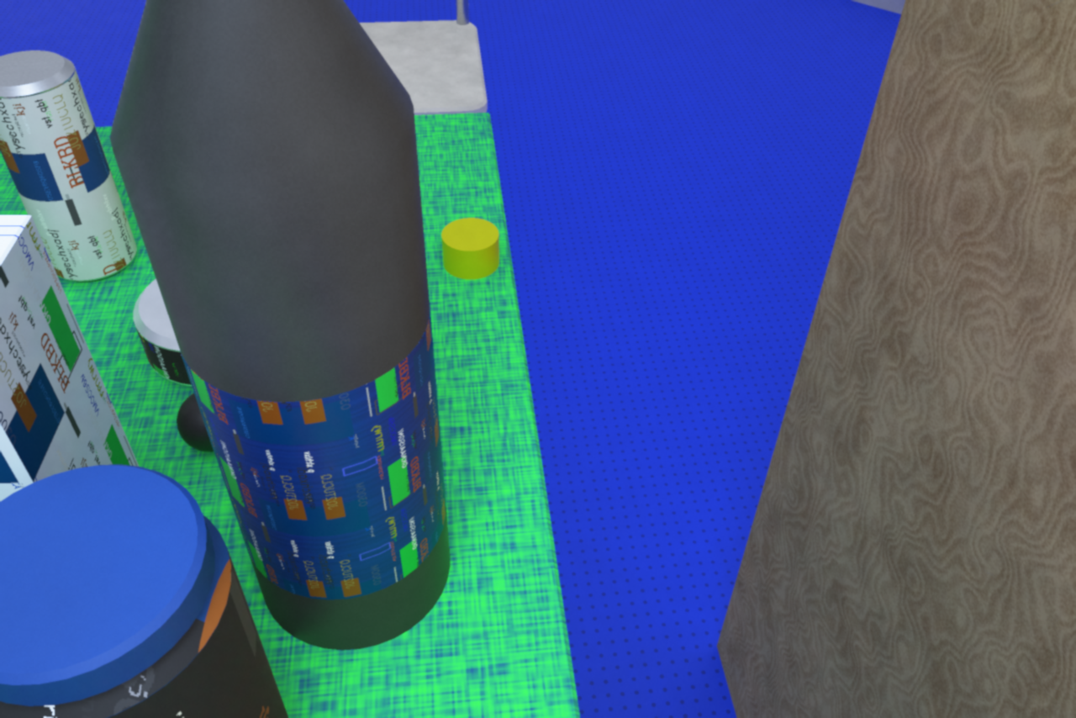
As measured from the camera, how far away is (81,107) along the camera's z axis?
52.4cm

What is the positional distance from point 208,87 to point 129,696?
16.2 cm

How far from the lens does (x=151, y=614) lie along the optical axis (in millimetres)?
240

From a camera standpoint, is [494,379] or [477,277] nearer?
[494,379]

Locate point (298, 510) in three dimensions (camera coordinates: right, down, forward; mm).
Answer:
(-87, 55, 332)

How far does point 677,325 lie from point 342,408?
1.743 meters

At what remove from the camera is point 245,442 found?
12.27 inches

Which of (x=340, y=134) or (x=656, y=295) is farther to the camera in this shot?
(x=656, y=295)

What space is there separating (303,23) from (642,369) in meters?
1.687

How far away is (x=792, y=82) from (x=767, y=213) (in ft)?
2.506

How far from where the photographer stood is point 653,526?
1.604 metres

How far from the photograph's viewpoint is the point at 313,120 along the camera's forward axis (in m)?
0.242

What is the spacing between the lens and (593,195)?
2.378m

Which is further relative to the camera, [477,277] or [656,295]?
[656,295]

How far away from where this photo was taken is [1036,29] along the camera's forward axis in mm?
586

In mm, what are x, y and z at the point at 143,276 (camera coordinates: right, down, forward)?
(-255, -54, 589)

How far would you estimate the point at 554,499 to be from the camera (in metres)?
1.643
